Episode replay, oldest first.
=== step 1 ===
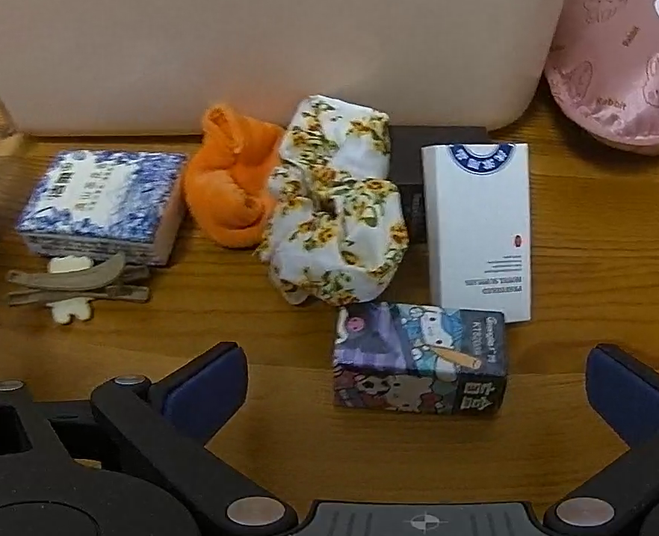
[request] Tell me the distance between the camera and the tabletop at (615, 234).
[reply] The tabletop at (615, 234) is at a depth of 210 millimeters.
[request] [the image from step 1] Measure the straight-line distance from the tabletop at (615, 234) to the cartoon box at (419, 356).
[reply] The distance separating the tabletop at (615, 234) and the cartoon box at (419, 356) is roughly 113 millimeters.
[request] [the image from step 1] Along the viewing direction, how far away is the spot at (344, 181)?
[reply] Along the camera's viewing axis, the spot at (344, 181) is 184 millimeters out.
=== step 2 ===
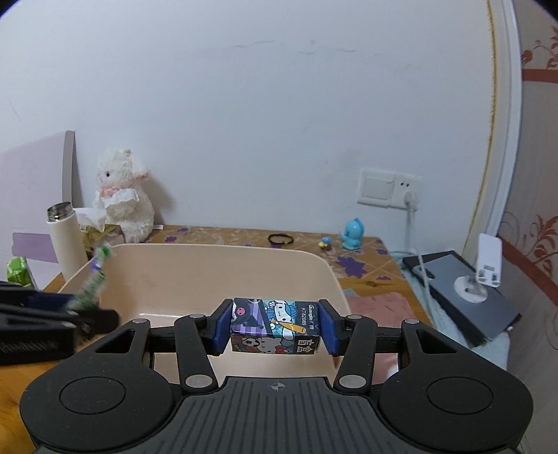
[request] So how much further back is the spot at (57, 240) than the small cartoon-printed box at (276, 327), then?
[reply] The depth of the spot at (57, 240) minus the depth of the small cartoon-printed box at (276, 327) comes out to 219 millimeters.
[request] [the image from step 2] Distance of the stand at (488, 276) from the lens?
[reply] Seen from the camera, the stand at (488, 276) lies at a depth of 427 millimeters.
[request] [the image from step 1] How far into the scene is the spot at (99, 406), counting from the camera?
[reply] The z-distance from the camera to the spot at (99, 406) is 86 millimeters.
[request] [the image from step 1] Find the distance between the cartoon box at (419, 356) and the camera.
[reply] The distance from the camera to the cartoon box at (419, 356) is 156 millimeters.
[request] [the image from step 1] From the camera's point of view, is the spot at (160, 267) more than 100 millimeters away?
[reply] yes
